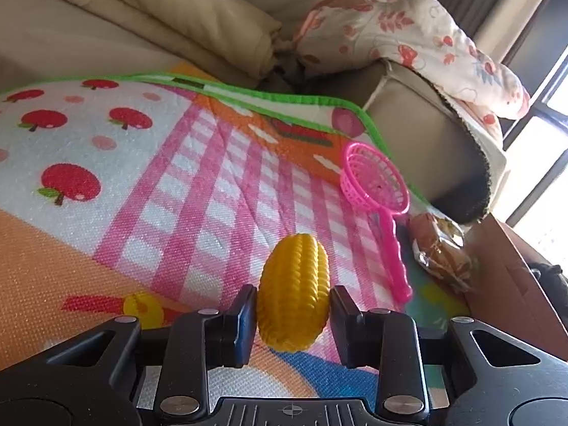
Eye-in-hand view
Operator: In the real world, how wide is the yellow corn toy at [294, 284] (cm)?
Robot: about 2.5cm
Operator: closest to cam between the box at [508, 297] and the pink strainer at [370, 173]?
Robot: the box
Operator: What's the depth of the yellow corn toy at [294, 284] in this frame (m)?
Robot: about 0.132m
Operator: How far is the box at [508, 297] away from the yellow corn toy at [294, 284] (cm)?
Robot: about 24.2cm
